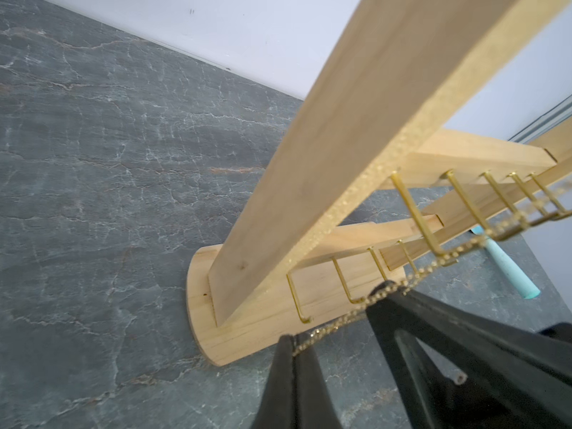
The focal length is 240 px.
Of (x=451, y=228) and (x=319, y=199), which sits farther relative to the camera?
(x=451, y=228)

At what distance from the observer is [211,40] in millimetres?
374

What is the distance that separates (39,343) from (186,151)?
0.187 meters

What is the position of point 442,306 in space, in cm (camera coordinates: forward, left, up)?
(9.0, -5.9, -3.2)

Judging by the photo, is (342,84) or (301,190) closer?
(342,84)

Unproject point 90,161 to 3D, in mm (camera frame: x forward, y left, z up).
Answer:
(217, 175, 45)

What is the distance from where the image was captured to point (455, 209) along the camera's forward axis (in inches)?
8.87

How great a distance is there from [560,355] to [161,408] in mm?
205

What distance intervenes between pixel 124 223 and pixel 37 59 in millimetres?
197

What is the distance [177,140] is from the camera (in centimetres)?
26.9

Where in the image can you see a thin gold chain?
[332, 326]

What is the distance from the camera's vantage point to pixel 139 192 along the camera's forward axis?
222mm

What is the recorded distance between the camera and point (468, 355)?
0.076 m

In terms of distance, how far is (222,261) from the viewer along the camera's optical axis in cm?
16.2

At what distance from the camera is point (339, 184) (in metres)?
0.071

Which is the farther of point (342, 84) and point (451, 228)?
point (451, 228)

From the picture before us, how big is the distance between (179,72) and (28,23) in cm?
15.0

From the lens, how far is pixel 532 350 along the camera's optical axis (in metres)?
0.080
